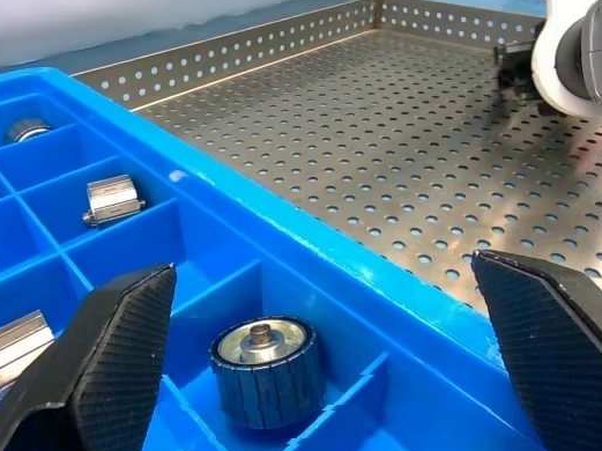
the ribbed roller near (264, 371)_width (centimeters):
3.5
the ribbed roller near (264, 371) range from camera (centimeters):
13.8
